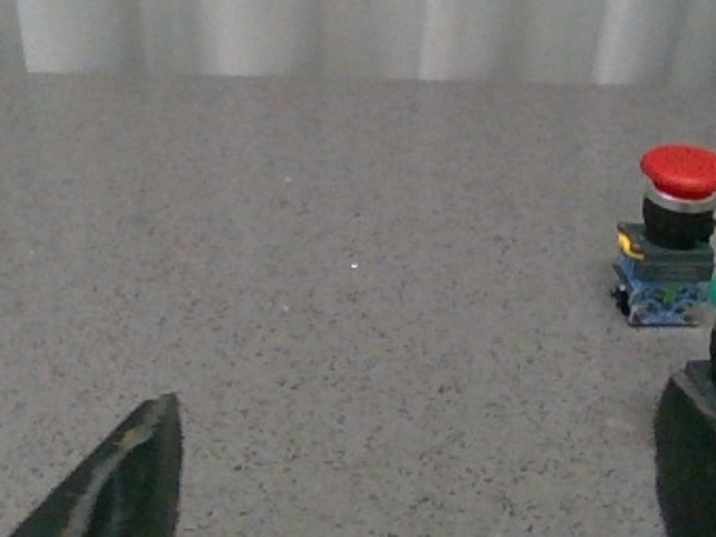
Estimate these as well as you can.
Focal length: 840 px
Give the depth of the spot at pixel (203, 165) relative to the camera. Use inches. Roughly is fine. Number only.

20

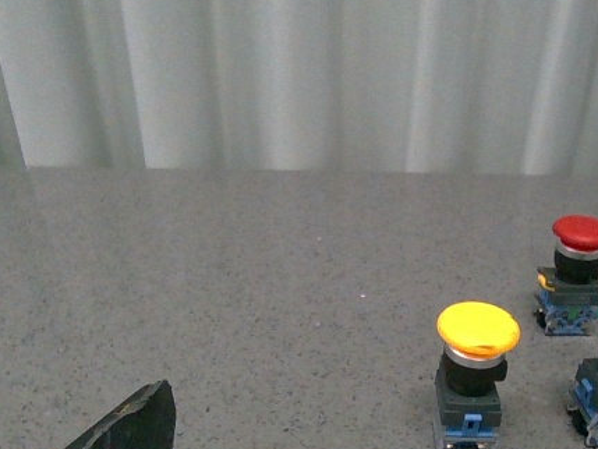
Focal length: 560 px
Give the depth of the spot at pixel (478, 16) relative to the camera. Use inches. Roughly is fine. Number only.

24

